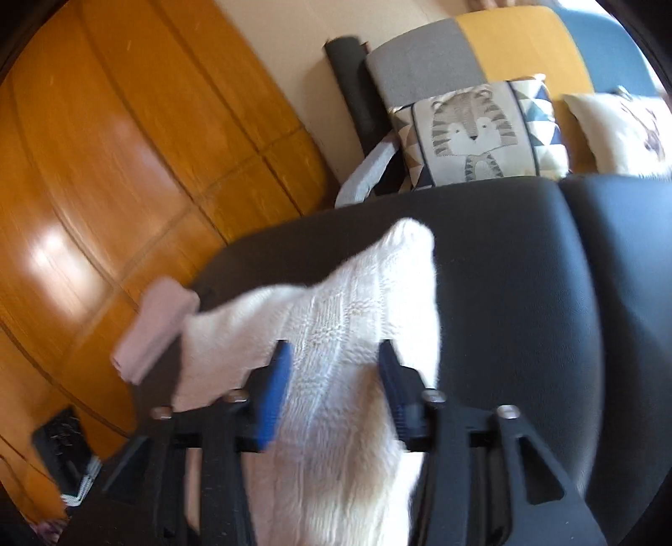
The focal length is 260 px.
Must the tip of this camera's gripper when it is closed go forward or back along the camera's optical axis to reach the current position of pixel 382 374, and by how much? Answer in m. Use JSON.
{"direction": "back", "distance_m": 0.031}

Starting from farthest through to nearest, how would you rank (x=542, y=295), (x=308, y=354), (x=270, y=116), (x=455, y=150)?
1. (x=270, y=116)
2. (x=455, y=150)
3. (x=542, y=295)
4. (x=308, y=354)

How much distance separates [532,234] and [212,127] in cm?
104.2

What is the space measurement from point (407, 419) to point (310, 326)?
91 mm

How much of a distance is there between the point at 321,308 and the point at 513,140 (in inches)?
26.43

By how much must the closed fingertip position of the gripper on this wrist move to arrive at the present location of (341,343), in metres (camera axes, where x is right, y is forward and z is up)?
(0.004, 0.004, 0.003)

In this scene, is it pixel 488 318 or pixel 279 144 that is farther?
pixel 279 144

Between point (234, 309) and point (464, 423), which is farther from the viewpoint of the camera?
point (234, 309)

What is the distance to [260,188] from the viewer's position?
0.978 metres

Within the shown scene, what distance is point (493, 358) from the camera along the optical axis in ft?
0.505

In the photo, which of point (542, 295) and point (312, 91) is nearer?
point (542, 295)

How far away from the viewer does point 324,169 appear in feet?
4.212

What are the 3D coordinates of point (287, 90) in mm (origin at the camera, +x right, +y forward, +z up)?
(-226, 1042, 965)

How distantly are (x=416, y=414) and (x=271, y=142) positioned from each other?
1.185 meters

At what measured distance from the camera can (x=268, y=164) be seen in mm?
1004

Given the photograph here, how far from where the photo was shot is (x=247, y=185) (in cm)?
93.1

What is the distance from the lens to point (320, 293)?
0.555 feet

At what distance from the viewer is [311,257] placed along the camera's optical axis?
0.397 m

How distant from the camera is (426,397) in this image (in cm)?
7.5

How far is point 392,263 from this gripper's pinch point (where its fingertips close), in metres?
0.074

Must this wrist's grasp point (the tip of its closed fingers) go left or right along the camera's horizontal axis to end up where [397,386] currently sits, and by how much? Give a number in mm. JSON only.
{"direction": "right", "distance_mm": 22}

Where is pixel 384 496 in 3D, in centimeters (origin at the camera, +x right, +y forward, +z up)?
(2.3, 8.0, -9.4)

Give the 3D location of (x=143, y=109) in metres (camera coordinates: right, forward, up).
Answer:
(-0.661, 0.565, 0.596)

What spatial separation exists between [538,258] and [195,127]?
1.047 meters

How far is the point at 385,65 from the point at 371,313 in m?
0.898

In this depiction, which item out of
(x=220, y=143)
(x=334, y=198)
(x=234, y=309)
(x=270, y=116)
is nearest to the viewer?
(x=234, y=309)

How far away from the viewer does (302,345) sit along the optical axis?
0.141m
